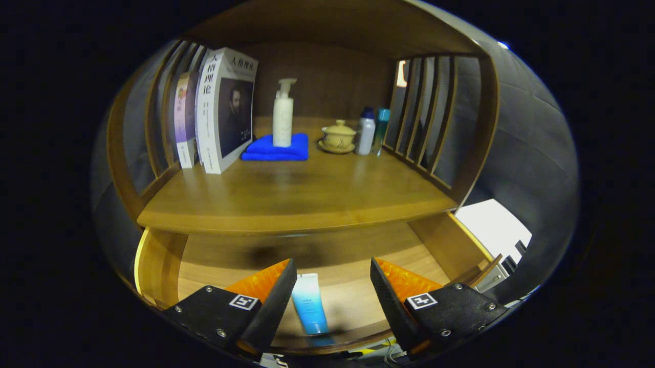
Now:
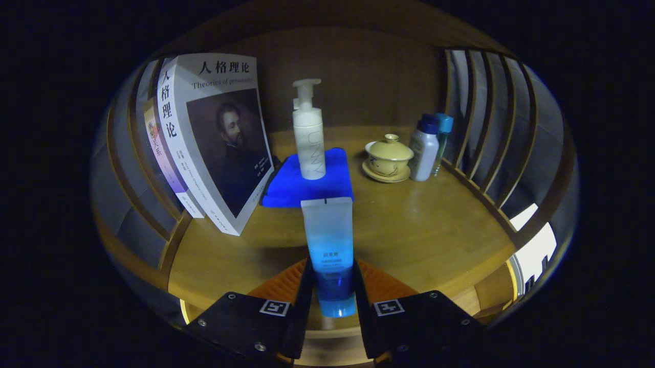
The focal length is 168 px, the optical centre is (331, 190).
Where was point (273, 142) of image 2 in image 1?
[255, 124]
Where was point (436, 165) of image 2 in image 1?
[377, 145]
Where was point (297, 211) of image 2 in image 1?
[266, 164]
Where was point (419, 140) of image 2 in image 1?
[361, 124]
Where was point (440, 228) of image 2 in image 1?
[374, 178]
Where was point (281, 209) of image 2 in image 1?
[255, 162]
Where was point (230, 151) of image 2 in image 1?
[231, 115]
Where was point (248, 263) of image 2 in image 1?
[224, 187]
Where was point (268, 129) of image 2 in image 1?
[254, 112]
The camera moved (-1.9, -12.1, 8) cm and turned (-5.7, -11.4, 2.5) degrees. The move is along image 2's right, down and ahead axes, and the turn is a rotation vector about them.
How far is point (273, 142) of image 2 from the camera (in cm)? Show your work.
Same point in image 1: (255, 124)
Lens distortion: too large to triangulate
Estimated depth ~ 32.6 cm
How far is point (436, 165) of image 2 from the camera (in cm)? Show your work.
Same point in image 1: (377, 145)
Lens distortion: too large to triangulate
Estimated depth ~ 29.2 cm
